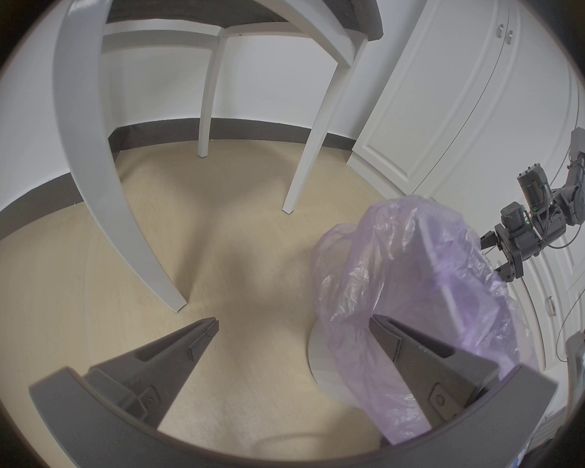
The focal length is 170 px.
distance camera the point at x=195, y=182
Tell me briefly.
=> Roughly 15.9 inches.
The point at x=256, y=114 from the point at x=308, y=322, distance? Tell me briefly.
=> Straight line: 31.1 inches.
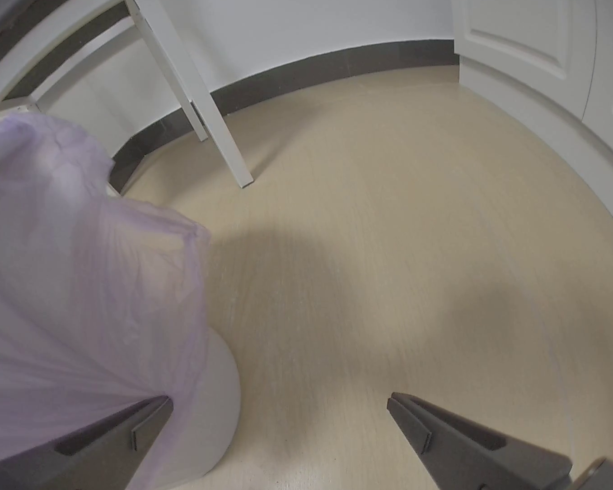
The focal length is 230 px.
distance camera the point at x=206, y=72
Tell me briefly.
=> Roughly 24.7 inches.
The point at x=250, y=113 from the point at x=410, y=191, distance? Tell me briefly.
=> Straight line: 23.0 inches.
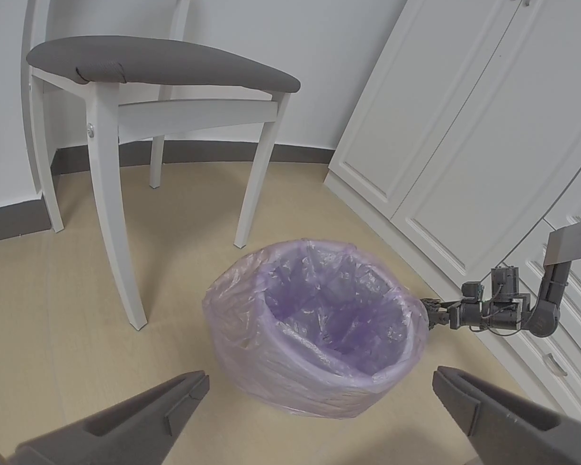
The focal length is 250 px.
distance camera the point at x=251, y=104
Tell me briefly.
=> Roughly 15.0 inches.
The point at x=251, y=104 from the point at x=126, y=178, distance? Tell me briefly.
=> Straight line: 23.8 inches.
